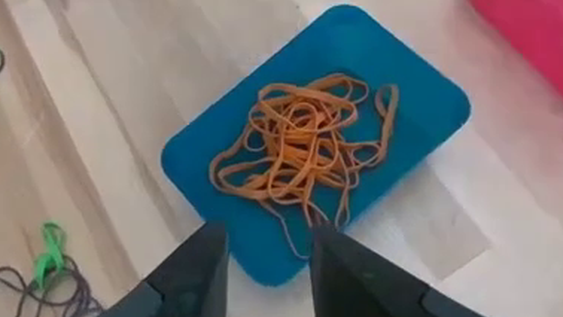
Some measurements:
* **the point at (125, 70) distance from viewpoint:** 43 cm.
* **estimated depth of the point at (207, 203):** 38 cm.
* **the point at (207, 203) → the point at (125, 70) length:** 15 cm.
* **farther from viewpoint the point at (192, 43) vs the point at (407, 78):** The point at (192, 43).
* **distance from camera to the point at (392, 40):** 35 cm.
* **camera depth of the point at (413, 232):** 37 cm.
